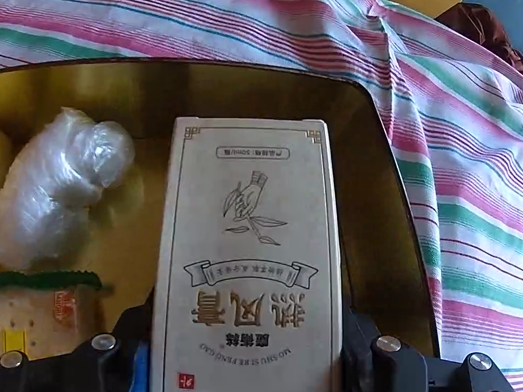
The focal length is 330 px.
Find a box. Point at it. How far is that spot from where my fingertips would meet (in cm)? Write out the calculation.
Where the fingertips would meet: at (243, 278), depth ≈ 13.1 cm
Box: at (245, 352), depth ≈ 7.9 cm
Forward = object depth - fingertip depth = 7.9 - 13.1 = -5.2 cm
Right of the fingertips ≈ 0.1 cm
Down from the fingertips ≈ 0.7 cm
Total distance = √(forward² + right² + down²) = √((-5.2)² + 0.1² + 0.7²) = 5.2 cm
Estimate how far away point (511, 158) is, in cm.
21.5
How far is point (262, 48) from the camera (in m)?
0.202
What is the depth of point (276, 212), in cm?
9.6
